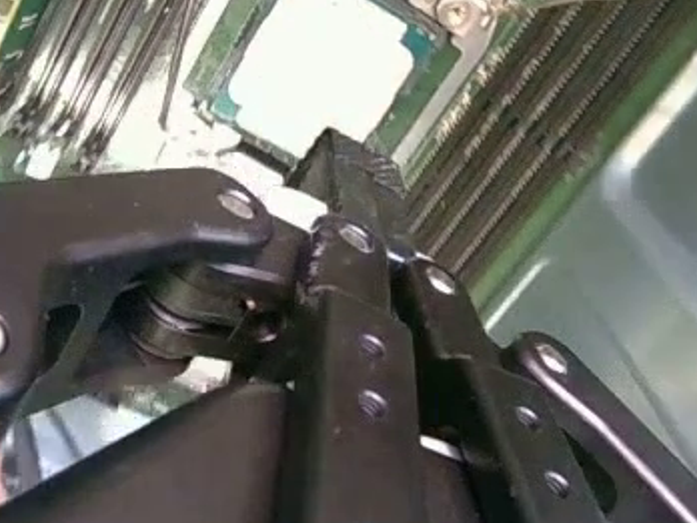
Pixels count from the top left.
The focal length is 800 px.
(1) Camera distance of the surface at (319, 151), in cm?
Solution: 17.1 cm.
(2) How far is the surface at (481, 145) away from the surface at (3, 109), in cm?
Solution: 14.4 cm.
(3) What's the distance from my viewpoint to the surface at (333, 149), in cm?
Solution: 16.4 cm.
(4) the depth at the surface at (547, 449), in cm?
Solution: 9.7 cm.
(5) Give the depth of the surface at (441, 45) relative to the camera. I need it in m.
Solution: 0.229 m.
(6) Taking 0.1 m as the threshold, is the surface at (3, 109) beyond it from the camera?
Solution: Yes.
